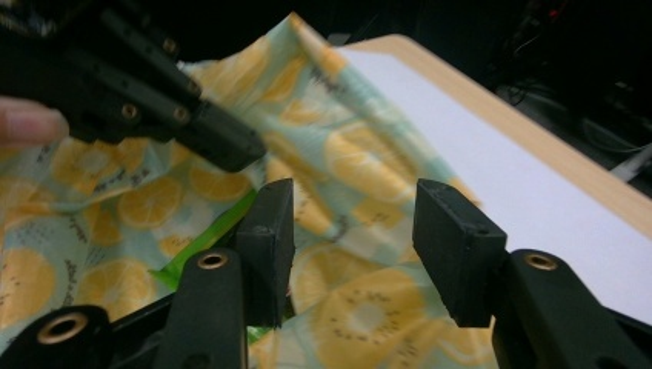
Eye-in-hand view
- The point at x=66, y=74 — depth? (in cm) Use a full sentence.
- From the lens, the point at x=66, y=74 is about 11.7cm away.
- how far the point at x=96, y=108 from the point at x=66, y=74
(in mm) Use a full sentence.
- The point at x=96, y=108 and the point at x=66, y=74 are 14mm apart.
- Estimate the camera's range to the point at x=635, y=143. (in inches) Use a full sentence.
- In this image, the depth of the point at x=635, y=143 is roughly 55.0in.
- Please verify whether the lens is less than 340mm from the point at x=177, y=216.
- Yes.
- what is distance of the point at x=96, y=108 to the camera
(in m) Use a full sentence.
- Seen from the camera, the point at x=96, y=108 lies at a depth of 0.126m.
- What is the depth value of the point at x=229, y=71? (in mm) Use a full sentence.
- The point at x=229, y=71 has a depth from the camera of 184mm.
